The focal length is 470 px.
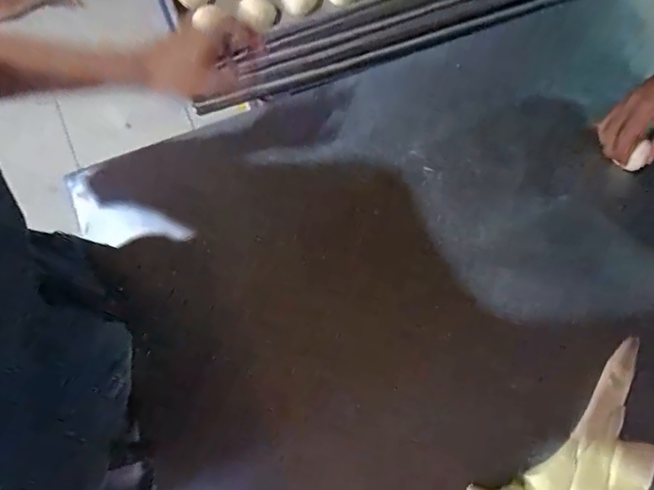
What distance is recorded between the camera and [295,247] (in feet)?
2.11

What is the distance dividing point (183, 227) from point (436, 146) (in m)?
0.37

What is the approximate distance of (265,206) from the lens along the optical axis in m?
0.67

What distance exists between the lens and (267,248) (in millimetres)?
645

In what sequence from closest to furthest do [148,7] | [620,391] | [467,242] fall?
[620,391] < [467,242] < [148,7]

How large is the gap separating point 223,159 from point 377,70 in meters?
0.26

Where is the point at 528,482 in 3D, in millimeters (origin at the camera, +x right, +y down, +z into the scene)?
(233, 277, 501)

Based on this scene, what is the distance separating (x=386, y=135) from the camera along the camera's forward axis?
2.269ft

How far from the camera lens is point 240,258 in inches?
25.22

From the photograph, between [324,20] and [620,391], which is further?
[324,20]

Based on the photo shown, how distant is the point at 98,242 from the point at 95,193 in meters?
0.07

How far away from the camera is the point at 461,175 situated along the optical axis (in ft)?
2.16

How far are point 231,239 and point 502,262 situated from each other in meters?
0.38

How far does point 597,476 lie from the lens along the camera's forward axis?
49.5cm

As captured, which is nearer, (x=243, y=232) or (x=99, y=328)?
(x=99, y=328)

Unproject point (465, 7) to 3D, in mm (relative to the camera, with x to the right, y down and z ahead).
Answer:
(208, -349, 718)

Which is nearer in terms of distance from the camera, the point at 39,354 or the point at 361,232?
the point at 39,354

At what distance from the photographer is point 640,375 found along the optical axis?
1.898 ft

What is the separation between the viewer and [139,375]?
0.56 meters

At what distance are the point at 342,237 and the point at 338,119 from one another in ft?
0.58

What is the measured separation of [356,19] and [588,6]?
1.231ft

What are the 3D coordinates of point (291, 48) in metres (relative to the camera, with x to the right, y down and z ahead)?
(-0.046, -0.268, 0.687)

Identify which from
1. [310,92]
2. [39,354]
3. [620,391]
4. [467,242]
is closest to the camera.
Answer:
[39,354]
